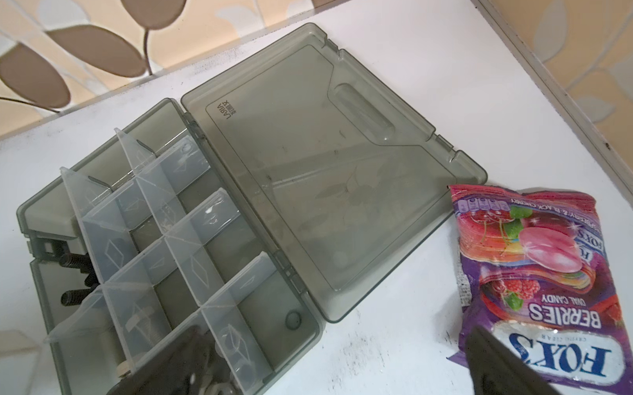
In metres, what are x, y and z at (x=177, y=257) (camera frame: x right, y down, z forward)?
(-0.120, 0.049, 0.241)

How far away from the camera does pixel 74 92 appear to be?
43.3 cm

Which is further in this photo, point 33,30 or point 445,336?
point 33,30

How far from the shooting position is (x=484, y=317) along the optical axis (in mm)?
197

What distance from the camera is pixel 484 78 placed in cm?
29.3

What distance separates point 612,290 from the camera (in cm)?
18.8

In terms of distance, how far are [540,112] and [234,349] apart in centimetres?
37.2

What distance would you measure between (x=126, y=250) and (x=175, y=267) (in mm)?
56

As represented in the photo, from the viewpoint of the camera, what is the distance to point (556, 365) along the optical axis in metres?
0.18

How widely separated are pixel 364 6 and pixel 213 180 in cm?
30.9

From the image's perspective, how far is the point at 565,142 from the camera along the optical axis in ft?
0.82

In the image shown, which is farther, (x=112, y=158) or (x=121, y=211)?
(x=112, y=158)

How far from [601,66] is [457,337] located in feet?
1.07

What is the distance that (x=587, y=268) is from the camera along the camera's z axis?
191mm

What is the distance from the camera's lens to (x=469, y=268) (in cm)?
22.3

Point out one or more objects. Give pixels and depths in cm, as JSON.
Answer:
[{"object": "sweet bag", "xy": [536, 287], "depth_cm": 18.2}]

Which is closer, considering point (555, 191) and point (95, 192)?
point (555, 191)

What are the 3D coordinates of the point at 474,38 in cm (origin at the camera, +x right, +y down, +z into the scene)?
(20.1, -19.0, 31.4)
